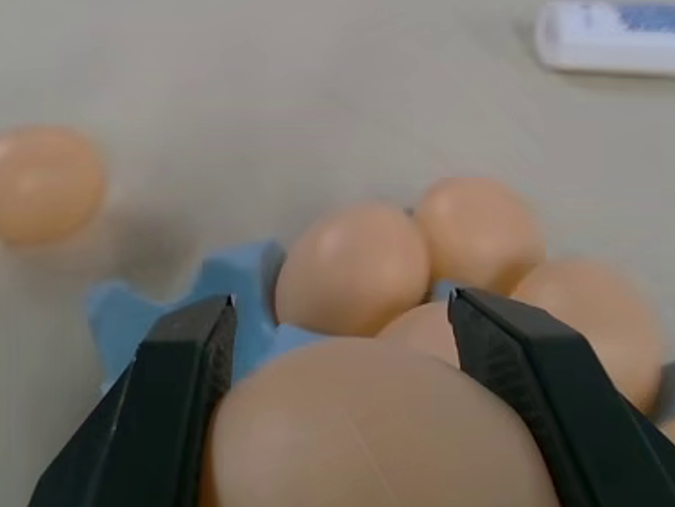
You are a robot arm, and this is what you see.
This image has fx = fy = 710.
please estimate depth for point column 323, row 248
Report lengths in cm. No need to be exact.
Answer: The depth is 21 centimetres.
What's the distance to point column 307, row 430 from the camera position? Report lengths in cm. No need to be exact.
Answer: About 7 centimetres.
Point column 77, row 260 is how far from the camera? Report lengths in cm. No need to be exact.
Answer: 25 centimetres from the camera.
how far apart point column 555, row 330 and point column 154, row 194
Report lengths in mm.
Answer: approx 228 millimetres
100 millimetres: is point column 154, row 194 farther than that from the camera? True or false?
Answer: true
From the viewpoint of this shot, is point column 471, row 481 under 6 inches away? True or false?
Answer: true
